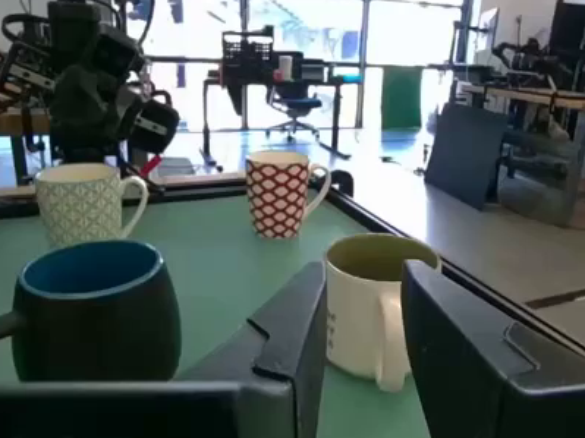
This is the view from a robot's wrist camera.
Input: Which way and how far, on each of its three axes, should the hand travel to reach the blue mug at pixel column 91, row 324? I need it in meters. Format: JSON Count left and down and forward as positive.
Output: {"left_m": 0.137, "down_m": 0.091, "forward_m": 0.119}
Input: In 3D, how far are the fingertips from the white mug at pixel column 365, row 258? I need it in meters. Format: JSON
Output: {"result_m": 0.305}
